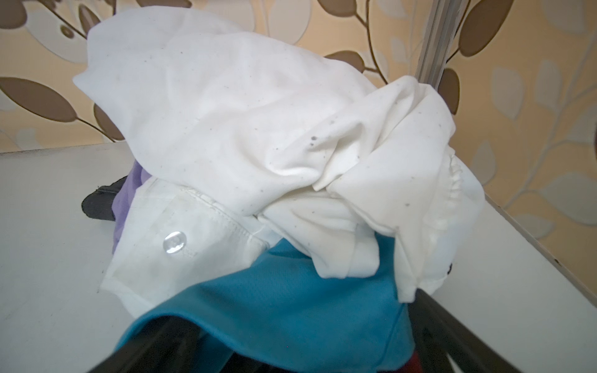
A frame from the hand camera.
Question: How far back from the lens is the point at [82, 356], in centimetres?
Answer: approximately 16.5 cm

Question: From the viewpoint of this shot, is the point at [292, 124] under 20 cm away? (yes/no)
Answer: yes

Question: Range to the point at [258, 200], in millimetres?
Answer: approximately 113 mm

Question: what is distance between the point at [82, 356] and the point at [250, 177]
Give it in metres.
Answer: approximately 0.203 m

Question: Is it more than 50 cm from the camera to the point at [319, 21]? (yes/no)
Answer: no

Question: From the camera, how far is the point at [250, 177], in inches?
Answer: approximately 4.5 in

